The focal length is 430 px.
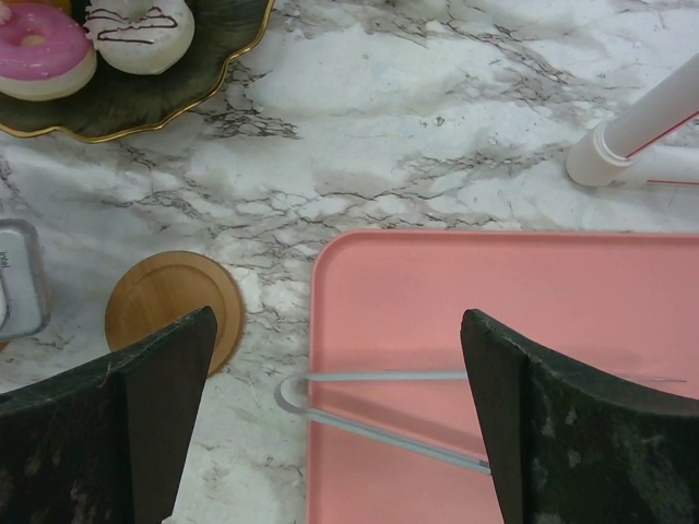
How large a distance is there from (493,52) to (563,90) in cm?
6.0

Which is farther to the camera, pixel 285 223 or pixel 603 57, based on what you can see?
pixel 603 57

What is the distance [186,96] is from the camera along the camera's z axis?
11.20 inches

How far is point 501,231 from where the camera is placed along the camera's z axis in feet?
0.95

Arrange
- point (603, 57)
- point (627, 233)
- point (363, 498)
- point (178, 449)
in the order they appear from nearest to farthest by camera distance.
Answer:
point (178, 449) → point (363, 498) → point (627, 233) → point (603, 57)

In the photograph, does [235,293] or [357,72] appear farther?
[357,72]

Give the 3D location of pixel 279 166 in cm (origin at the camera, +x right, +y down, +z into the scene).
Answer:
(-5.3, -7.0, 30.5)

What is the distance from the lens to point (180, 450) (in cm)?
11.6

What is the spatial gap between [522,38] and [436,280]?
0.20m

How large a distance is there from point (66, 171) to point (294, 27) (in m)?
0.20

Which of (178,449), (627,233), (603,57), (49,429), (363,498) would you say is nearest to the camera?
(49,429)

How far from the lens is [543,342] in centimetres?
28.6

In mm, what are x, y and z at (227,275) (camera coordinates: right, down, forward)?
(-84, 7, 286)

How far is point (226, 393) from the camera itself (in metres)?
0.28

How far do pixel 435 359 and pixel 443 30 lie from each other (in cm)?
24.7

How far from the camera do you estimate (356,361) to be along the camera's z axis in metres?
0.28

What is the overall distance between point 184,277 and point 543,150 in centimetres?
26.9

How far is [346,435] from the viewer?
0.897 feet

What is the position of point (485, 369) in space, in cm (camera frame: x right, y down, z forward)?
(3.7, 2.9, 12.0)

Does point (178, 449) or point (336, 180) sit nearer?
point (178, 449)

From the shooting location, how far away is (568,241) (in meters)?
0.30

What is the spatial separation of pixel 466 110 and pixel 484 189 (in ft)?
0.20

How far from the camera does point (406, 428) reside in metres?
0.28
